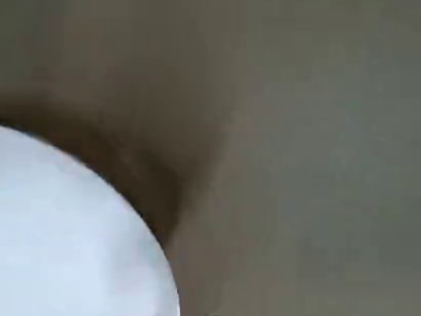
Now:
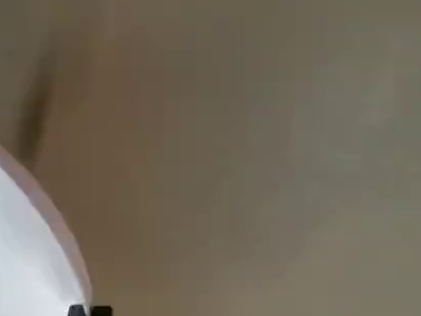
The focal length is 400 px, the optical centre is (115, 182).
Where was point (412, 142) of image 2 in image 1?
out of view
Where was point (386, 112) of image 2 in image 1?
out of view
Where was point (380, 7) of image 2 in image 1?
out of view
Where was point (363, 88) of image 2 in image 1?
out of view
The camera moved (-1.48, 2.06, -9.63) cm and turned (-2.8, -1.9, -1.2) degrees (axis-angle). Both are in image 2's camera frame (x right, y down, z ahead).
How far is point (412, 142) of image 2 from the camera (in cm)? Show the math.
In image 1: out of view, so can't triangulate
Depth by eye ≈ 23.8 cm
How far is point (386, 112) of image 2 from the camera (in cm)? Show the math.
In image 1: out of view, so can't triangulate
Depth by eye ≈ 23.3 cm
